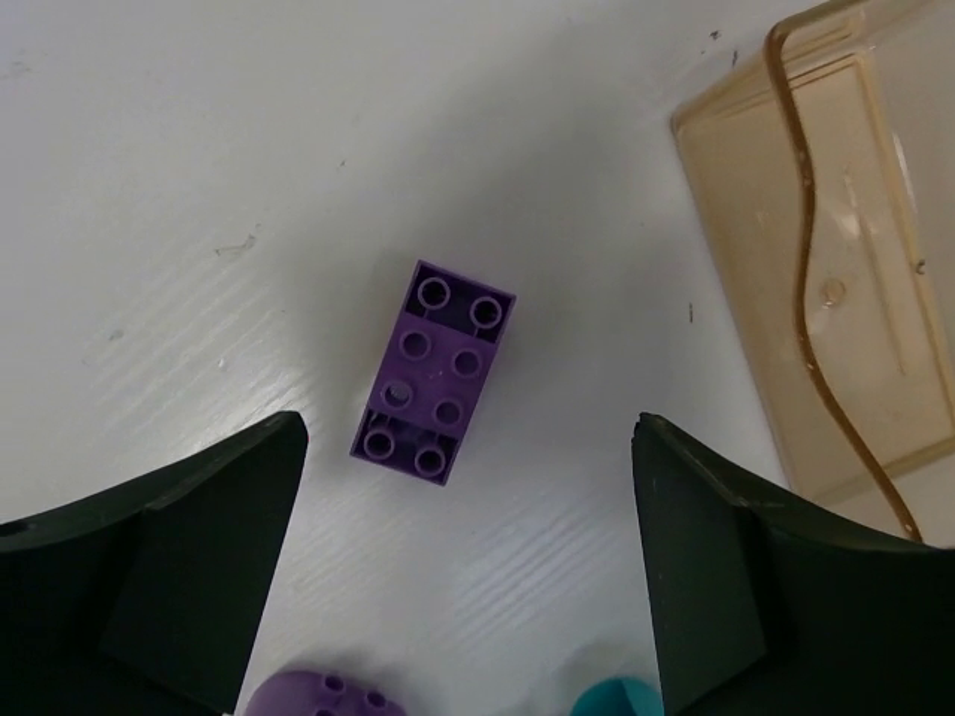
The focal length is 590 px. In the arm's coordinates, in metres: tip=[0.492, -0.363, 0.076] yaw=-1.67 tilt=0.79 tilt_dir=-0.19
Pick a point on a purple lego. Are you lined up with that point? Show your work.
Purple lego: at (452, 319)
Where the gripper would land if lowered vertically: (449, 411)
Gap right in the image ≈ 0.001 m
Gap up in the image ≈ 0.026 m
Image right, in the arm's axes = (cos(yaw), sin(yaw)) = (cos(-1.67), sin(-1.67)) = (-0.099, -0.995)
Image up, in the arm's axes = (-sin(yaw), cos(yaw)) = (0.995, -0.099)
Move = gap right * image right + gap up * image up = 0.001 * (-0.099, -0.995) + 0.026 * (0.995, -0.099) = (0.026, -0.004) m
Target = tip + move = (0.492, -0.363) + (0.026, -0.004) = (0.518, -0.367) m
Distance to move = sqrt(0.026^2 + (-0.004)^2) = 0.026 m
Lined up (within 0.02 m)? 0.026 >= 0.02, so no
